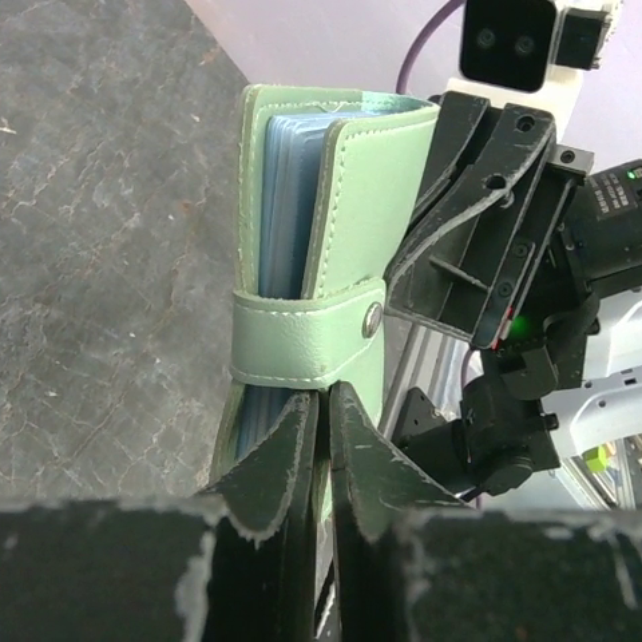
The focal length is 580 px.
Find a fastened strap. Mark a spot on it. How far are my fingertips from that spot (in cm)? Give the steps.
Where the fingertips would meet: pixel (324, 395), depth ≈ 14.9 cm
Fastened strap: pixel (300, 340), depth ≈ 13.1 cm
Forward = object depth - fingertip depth = 13.1 - 14.9 = -1.8 cm
Right of the fingertips ≈ -0.5 cm
Down from the fingertips ≈ -1.5 cm
Straight-line distance = √(forward² + right² + down²) = √((-1.8)² + (-0.5)² + (-1.5)²) = 2.4 cm
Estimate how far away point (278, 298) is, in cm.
13.2
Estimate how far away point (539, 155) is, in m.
0.24
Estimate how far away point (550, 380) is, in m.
0.36
